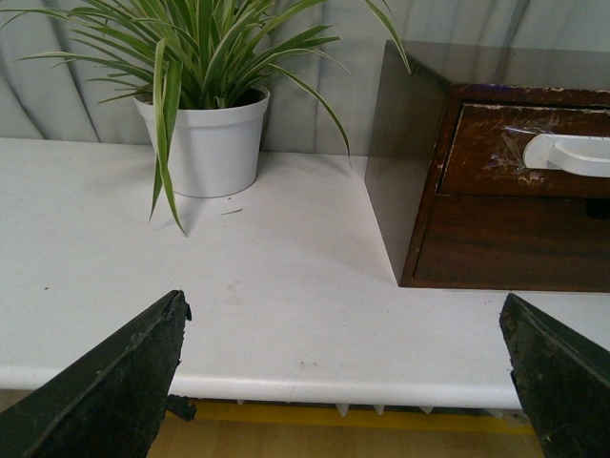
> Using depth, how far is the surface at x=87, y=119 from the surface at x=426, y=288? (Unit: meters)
Close to 0.61 m.
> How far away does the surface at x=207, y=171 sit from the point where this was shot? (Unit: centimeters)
It's 50 cm away.
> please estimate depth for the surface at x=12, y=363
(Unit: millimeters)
About 301 mm from the camera.
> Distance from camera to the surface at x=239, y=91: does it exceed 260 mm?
yes
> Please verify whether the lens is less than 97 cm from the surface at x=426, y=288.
yes
